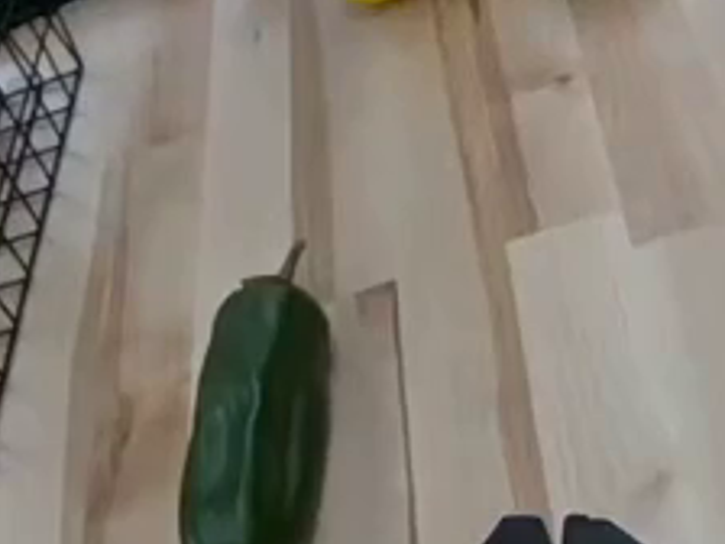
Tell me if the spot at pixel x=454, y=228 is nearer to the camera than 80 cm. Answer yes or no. Yes
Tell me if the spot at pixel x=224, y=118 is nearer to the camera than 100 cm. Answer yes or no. Yes
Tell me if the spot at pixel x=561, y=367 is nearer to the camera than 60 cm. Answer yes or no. Yes
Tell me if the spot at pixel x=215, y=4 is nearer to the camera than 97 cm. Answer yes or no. Yes
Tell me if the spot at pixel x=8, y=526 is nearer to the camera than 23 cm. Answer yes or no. No
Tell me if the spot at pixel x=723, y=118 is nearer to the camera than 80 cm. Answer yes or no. Yes
